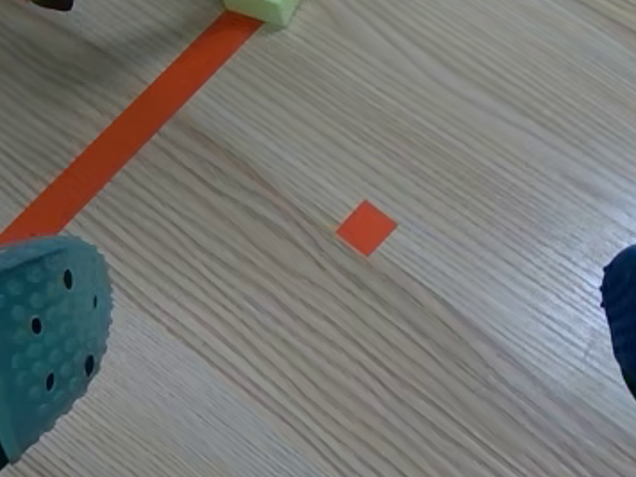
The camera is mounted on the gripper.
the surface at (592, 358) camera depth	27.6 cm
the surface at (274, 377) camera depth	29.2 cm
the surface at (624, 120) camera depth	30.9 cm
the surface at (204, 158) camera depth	33.0 cm
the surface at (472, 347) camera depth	28.5 cm
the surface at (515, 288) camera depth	29.0 cm
